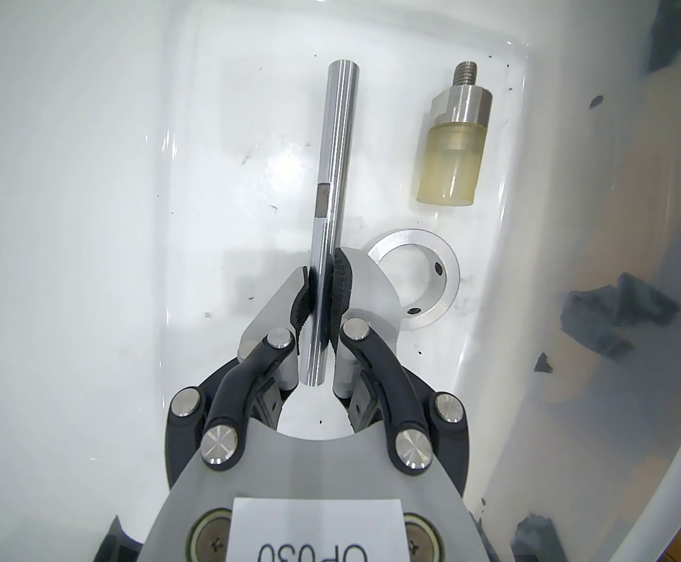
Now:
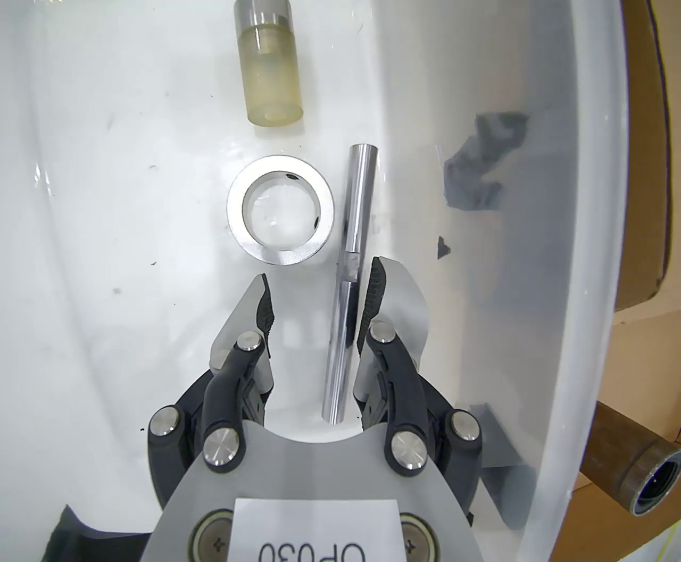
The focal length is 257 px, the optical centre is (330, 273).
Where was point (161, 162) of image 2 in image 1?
[288, 207]
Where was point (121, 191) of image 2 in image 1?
[242, 225]
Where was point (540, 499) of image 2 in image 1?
out of view
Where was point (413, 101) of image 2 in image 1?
[544, 215]
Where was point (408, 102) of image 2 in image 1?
[538, 213]
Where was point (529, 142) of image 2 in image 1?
[675, 330]
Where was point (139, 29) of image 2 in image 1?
[300, 72]
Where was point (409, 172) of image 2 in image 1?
[519, 275]
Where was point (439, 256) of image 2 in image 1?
[537, 370]
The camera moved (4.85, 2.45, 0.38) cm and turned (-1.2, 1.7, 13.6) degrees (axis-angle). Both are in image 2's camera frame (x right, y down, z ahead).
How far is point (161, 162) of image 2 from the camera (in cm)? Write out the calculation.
Same point in image 1: (288, 207)
Lens distortion: small
Without the rotation = (288, 207) rotated by (1.2, -1.7, -13.6) degrees = (265, 214)
Shift in x = 265 - 161 = 104 px
Pixels from centre = 265 - 330 = -65 px
Depth = (focal length * move right - pixels from centre * move ahead) / shift = (257 * 4.85 - (-65) * 0.38) / 104 = (1246.45 - (-24.7)) / 104 = 1271.15 / 104 = 12.2 cm
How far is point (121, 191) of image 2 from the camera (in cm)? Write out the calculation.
Same point in image 1: (242, 225)
Lens distortion: small
Without the rotation = (242, 225) rotated by (1.2, -1.7, -13.6) degrees = (224, 242)
Shift in x = 224 - 121 = 103 px
Pixels from centre = 224 - 330 = -106 px
Depth = (focal length * move right - pixels from centre * move ahead) / shift = (257 * 4.85 - (-106) * 0.38) / 103 = (1246.45 - (-40.28)) / 103 = 1286.73 / 103 = 12.5 cm
